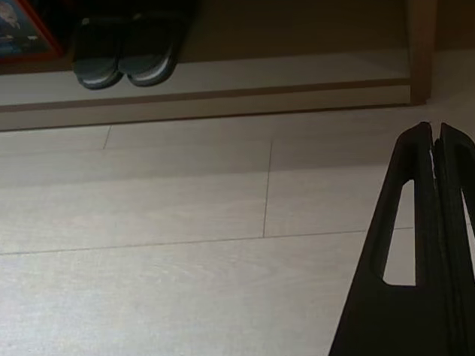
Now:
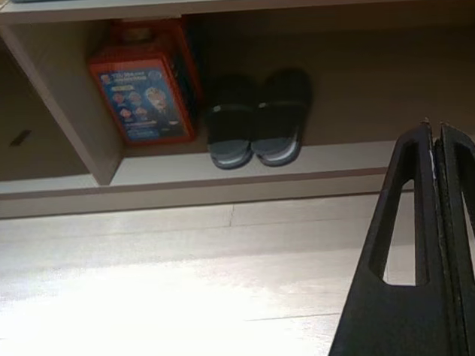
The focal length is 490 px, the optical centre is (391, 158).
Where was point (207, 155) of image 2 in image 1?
[73, 74]
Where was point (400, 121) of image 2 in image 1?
[288, 35]
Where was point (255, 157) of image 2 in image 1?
[125, 76]
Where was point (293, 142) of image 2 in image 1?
[165, 59]
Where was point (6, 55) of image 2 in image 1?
out of view
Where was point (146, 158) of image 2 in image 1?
[10, 76]
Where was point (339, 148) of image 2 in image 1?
[216, 66]
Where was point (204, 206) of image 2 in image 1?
[79, 128]
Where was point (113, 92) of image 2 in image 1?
out of view
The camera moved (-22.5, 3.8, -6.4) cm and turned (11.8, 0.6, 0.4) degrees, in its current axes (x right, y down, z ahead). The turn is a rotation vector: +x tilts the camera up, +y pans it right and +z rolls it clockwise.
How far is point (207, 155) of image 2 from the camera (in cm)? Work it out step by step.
In image 1: (73, 74)
Lens distortion: small
With the camera's turn undone = (73, 74) rotated by (-11.8, -0.6, -0.4) degrees = (70, 178)
Disparity in x = 70 − 207 = -137 px
Pixels from centre = 70 − 391 = -321 px
Depth = (focal length × move right − pixels from centre × move ahead) ÷ disparity = (490 × (-22.5) − (-321) × (-6.4)) ÷ (-137) = (-11025 − 2054.4) ÷ (-137) = -13079.4 ÷ (-137) = 95.5 cm
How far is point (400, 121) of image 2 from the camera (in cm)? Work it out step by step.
In image 1: (288, 35)
Lens distortion: small
With the camera's turn undone = (288, 35) rotated by (-11.8, -0.6, -0.4) degrees = (285, 139)
Disparity in x = 285 − 400 = -115 px
Pixels from centre = 285 − 391 = -106 px
Depth = (focal length × move right − pixels from centre × move ahead) ÷ disparity = (490 × (-22.5) − (-106) × (-6.4)) ÷ (-115) = (-11025 − 678.4) ÷ (-115) = -11703.4 ÷ (-115) = 101.8 cm
